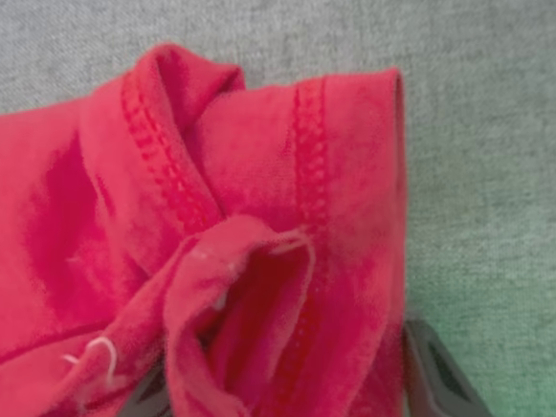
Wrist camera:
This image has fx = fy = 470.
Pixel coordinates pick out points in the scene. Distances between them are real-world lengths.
est. distance the point at (237, 2) to the point at (477, 52) ... 6 centimeters
depth at the point at (486, 308) ... 8 centimeters
direct distance the point at (433, 65)–the point at (486, 308) ... 5 centimeters
the point at (477, 52) range from camera ... 10 centimeters
